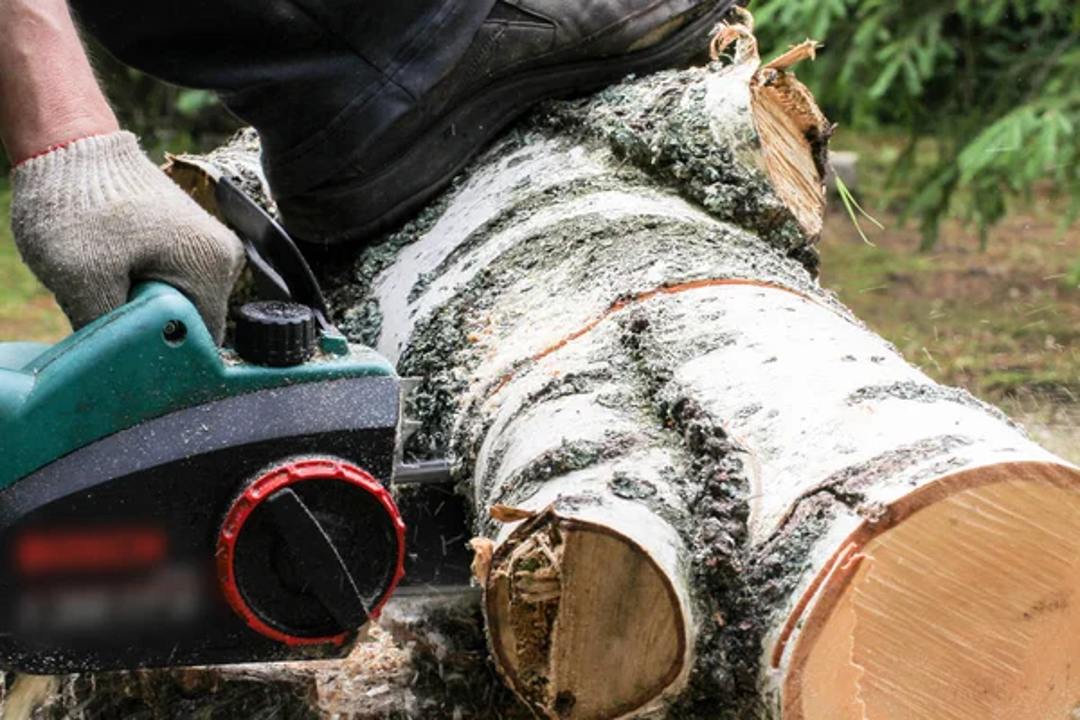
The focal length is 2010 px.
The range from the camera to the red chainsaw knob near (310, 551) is 90 centimeters.
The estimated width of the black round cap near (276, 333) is 4 centimeters.
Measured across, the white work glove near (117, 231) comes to 11 centimeters.
